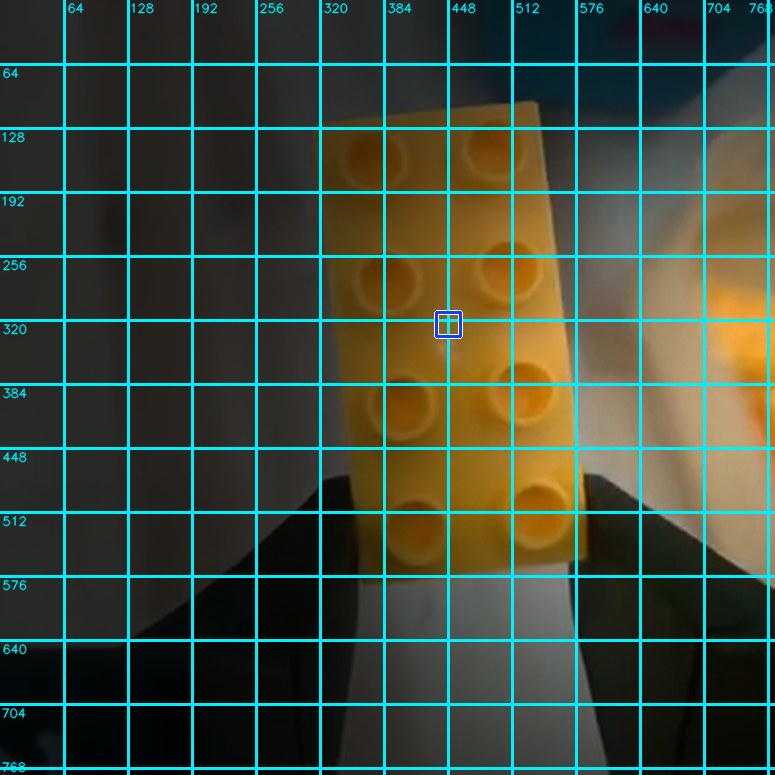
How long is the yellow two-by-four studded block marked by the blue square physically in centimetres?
6.2
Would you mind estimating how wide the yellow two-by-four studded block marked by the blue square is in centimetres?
3.0
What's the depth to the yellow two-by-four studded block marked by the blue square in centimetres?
9.3
